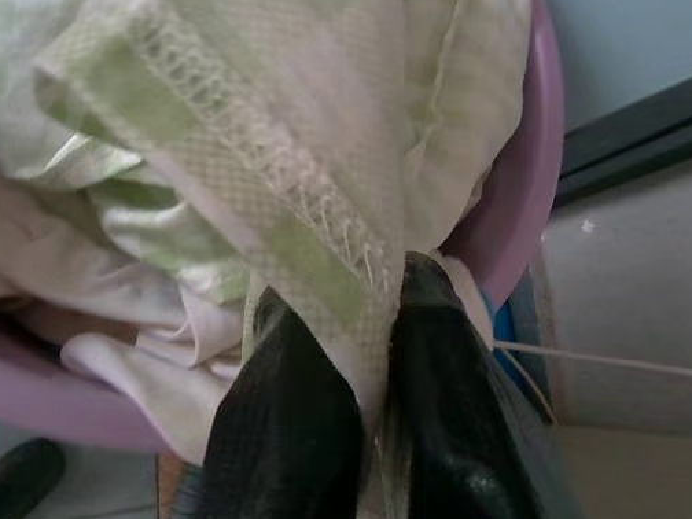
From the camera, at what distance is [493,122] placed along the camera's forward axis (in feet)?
0.742

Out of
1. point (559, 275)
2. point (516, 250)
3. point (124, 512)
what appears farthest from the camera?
point (559, 275)

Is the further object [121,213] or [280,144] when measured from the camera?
[121,213]

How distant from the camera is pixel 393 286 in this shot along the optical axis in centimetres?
6.6

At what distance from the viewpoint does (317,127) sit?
64 millimetres

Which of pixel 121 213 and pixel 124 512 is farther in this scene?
pixel 124 512

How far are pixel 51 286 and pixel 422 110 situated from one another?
147 millimetres

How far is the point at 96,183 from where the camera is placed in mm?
168

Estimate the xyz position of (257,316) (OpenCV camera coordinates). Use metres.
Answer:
(-0.011, 0.007, 0.069)

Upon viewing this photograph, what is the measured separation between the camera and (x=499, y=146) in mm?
230

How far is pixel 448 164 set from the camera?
21.7 centimetres

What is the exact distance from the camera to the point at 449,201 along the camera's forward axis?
21.7 cm

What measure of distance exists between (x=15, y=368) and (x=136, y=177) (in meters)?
0.066

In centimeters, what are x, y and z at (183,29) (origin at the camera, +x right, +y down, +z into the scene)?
(-1.8, -2.5, 5.9)

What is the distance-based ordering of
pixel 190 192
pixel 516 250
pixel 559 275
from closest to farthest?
pixel 190 192 → pixel 516 250 → pixel 559 275

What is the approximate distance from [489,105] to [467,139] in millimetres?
19

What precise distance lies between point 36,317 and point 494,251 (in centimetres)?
17.1

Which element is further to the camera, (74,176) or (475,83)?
(475,83)

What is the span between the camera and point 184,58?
58 millimetres

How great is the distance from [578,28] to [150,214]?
0.925ft

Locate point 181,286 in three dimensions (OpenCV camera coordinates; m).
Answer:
(-0.051, 0.008, 0.169)

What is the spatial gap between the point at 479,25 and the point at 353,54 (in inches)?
7.23

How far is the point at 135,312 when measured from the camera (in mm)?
176
